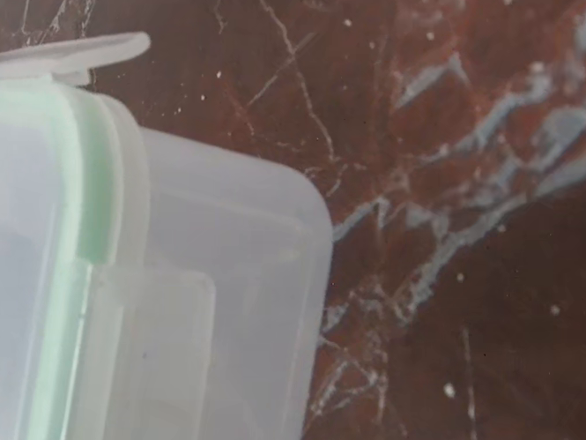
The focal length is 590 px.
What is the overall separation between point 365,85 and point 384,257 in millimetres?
38

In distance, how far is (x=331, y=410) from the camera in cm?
14.5

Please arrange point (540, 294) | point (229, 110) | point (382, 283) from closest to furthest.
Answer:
point (540, 294) → point (382, 283) → point (229, 110)

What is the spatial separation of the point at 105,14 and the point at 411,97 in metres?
0.165

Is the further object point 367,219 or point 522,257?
point 367,219

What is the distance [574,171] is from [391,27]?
0.051m

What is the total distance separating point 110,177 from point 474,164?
0.237ft

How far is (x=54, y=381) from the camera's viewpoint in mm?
94

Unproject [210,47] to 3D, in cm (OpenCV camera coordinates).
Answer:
(-2.8, -5.3, 19.1)

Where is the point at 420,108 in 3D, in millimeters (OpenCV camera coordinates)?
(26, -23, 136)

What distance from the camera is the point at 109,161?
96mm

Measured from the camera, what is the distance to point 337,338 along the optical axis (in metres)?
0.146

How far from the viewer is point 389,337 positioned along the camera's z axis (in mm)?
137

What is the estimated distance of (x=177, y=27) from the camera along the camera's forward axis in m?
0.206

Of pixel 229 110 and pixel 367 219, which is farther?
pixel 229 110

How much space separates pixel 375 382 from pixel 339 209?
0.038 m

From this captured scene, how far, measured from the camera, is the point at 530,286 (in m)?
0.118

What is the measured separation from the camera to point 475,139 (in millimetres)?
127

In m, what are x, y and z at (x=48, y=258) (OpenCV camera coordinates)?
(-0.042, 0.006, 0.095)

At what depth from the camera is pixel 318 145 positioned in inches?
6.13

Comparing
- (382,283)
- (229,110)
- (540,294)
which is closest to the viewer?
(540,294)

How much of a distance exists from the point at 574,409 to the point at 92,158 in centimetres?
8.9
